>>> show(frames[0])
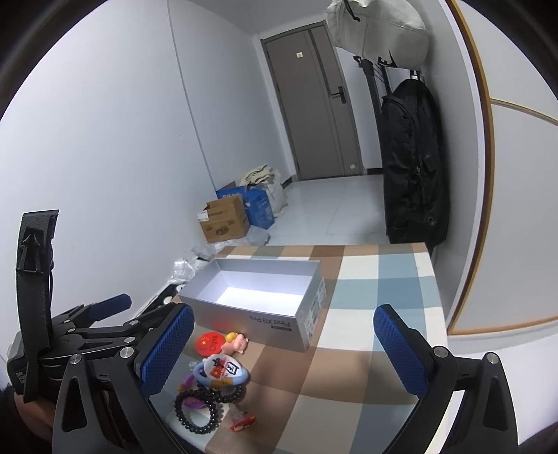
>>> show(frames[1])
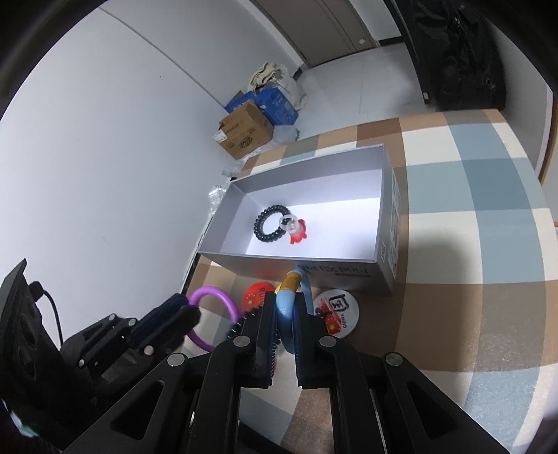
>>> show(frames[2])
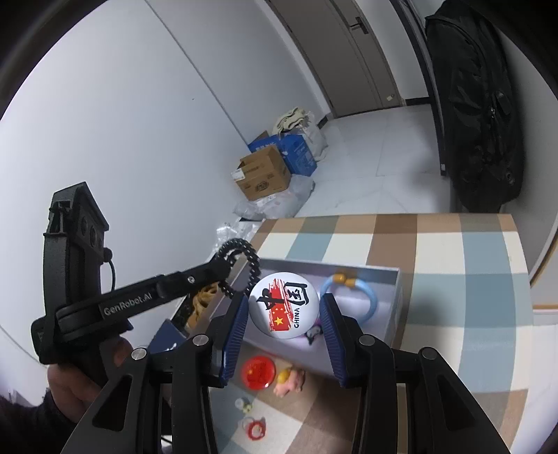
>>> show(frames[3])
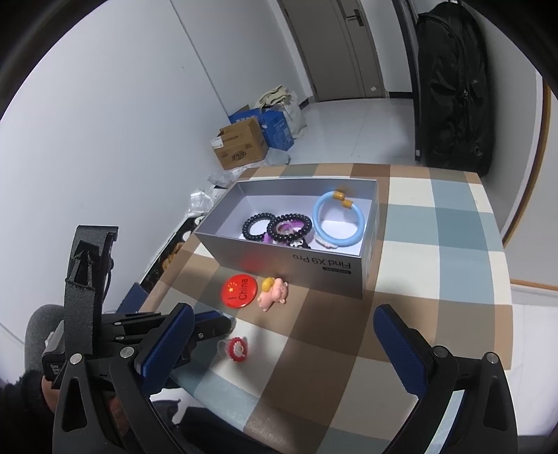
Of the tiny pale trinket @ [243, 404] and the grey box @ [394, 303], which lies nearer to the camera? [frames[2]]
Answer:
the grey box
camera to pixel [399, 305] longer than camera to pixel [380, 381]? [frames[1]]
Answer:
yes
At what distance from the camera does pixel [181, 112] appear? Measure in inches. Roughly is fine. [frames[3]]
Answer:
37 in
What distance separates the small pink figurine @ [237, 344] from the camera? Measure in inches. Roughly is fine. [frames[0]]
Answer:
9 in
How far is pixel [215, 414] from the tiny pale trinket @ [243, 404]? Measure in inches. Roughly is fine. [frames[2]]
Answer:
2 in
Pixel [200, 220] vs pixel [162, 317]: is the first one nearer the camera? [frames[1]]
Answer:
no
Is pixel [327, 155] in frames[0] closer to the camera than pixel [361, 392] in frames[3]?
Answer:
no
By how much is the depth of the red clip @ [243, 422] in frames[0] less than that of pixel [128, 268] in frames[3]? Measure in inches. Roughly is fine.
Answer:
27 in
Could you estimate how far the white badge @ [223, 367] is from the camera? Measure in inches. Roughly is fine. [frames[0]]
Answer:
8 in
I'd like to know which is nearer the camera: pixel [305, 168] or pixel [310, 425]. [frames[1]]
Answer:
pixel [310, 425]
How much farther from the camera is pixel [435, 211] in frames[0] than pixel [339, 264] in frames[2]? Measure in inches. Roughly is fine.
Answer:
8 in
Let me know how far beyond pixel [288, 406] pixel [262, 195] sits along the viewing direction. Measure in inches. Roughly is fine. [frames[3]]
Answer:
6 in
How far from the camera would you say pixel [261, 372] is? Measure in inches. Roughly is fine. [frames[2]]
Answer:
8 in
